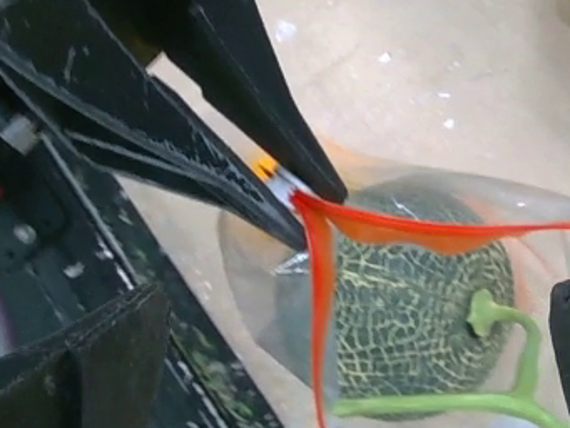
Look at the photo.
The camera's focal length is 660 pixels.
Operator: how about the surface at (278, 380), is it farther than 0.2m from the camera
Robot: Yes
